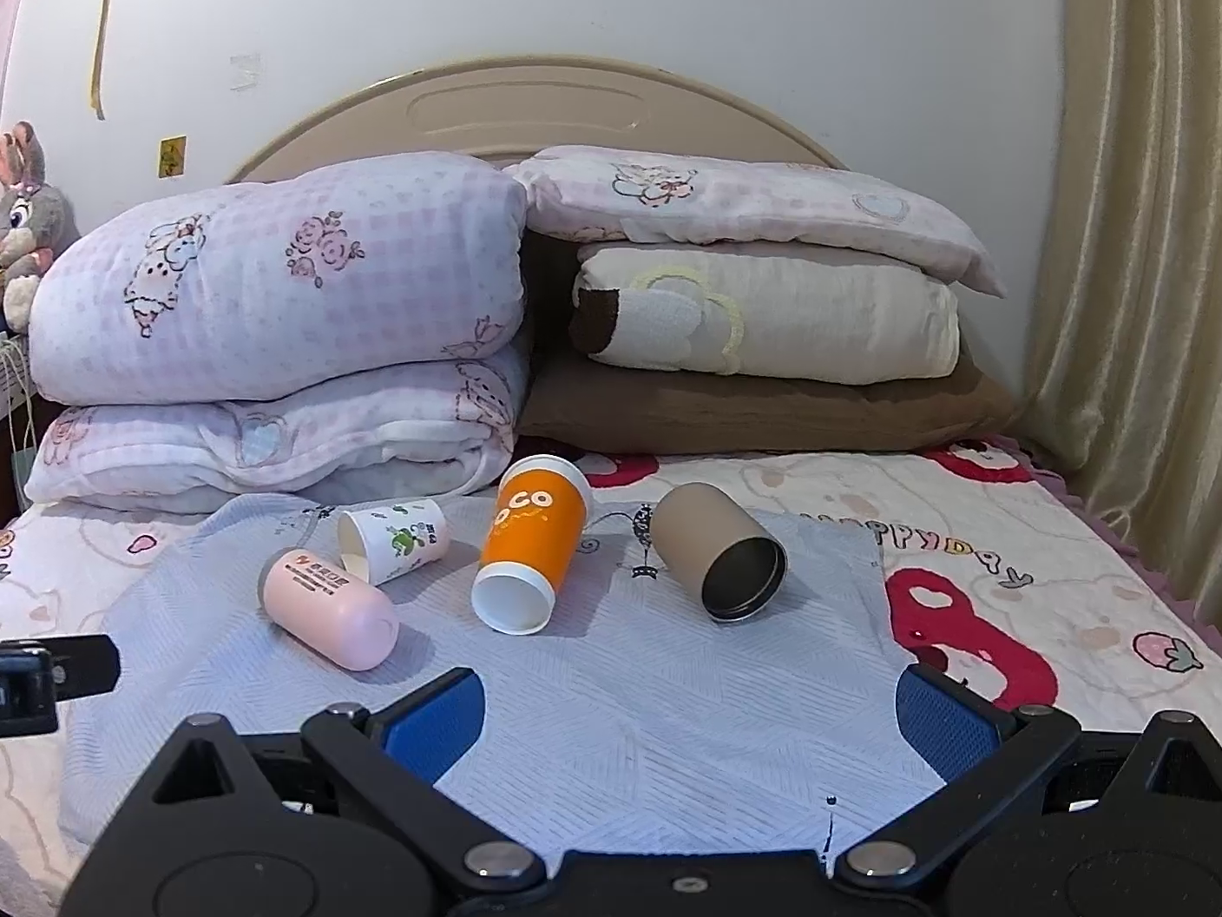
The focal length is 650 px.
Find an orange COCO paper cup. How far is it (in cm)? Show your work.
Position in the image: (543, 493)
Endpoints: (490, 529), (570, 560)
Size in pixels = √((570 - 490)² + (560 - 529)²) = 86 px
Real size ≈ 6.4 cm
Depth = focal length × real size / size in pixels = 650 × 6.4 / 86 = 48.4 cm
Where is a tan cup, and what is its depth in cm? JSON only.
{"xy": [707, 540], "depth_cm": 46.9}
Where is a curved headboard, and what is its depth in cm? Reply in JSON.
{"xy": [500, 109], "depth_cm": 91.0}
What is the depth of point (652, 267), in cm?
69.2
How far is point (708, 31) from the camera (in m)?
0.94
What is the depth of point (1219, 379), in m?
0.74
